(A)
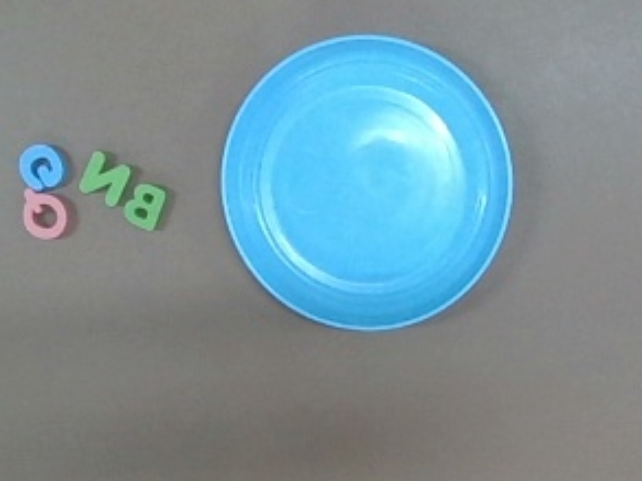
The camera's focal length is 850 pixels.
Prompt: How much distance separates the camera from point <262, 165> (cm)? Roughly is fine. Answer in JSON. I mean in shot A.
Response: {"result_cm": 61}

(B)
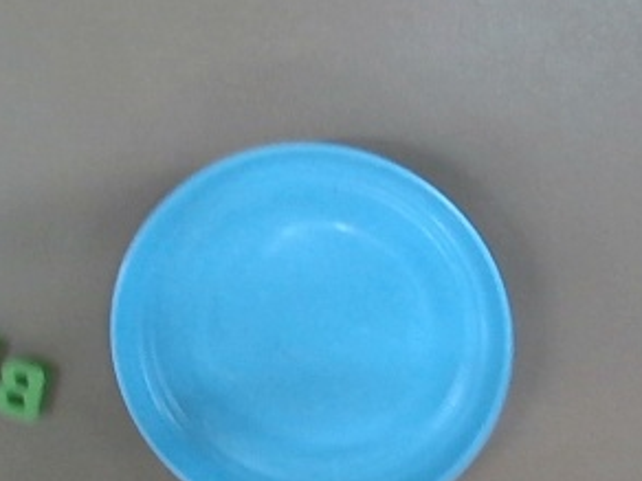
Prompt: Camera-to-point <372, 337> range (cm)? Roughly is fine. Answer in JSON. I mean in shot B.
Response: {"result_cm": 44}

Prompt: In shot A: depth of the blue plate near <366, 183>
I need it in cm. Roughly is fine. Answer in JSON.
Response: {"result_cm": 60}

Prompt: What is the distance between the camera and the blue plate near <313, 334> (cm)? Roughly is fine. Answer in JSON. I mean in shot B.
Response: {"result_cm": 44}

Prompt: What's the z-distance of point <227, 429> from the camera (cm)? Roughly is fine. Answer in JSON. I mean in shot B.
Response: {"result_cm": 45}

